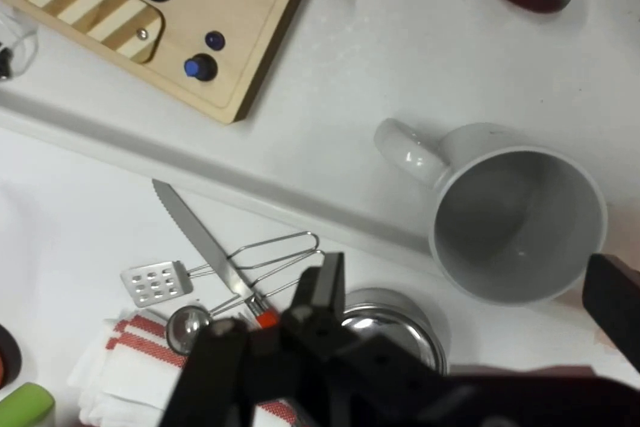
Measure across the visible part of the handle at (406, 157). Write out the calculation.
True size ≈ 1.7 cm
Edges: (398, 166), (422, 141)
Size in pixels = √((422 - 398)² + (166 - 141)²) = 35 px
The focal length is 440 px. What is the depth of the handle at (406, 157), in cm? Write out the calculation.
Distance = focal length · true size / size in pixels = 440 · 1.7 / 35 = 21.4 cm
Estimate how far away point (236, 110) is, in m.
0.27
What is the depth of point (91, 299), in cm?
34.1
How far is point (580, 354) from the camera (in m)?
0.33
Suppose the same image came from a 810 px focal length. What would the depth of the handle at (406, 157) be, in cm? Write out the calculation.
Distance = focal length · true size / size in pixels = 810 · 1.7 / 35 = 39.3 cm
